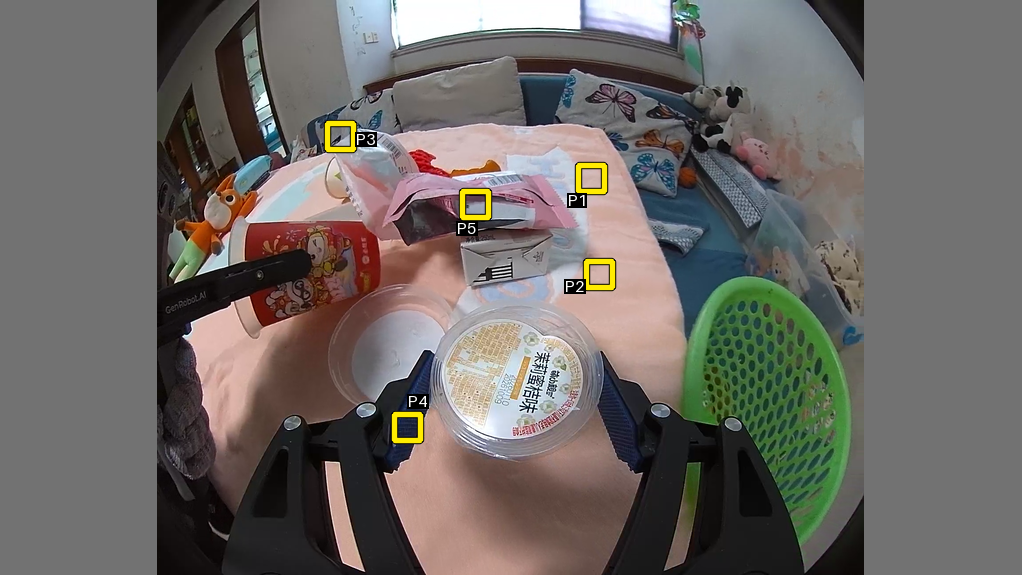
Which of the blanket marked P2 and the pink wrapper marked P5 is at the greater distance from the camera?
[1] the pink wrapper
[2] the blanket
2
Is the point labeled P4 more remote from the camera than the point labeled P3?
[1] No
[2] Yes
1
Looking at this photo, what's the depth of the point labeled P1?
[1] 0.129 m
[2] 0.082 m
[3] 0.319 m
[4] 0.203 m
3
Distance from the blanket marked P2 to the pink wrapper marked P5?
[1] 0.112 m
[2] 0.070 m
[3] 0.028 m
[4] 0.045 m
1
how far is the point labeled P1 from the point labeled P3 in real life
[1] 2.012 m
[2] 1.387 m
2
